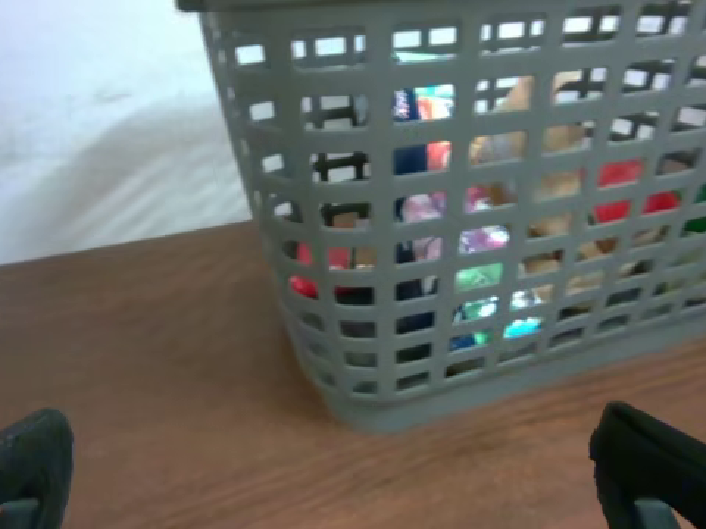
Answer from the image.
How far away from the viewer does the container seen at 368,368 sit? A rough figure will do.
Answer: 11 in
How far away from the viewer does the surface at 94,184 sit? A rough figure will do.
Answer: 22 in
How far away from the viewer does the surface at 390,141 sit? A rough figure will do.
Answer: 7 in
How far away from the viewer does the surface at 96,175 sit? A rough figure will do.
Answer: 21 in
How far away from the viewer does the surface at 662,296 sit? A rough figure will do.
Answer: 12 in
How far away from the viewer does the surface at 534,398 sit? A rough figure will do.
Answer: 13 in
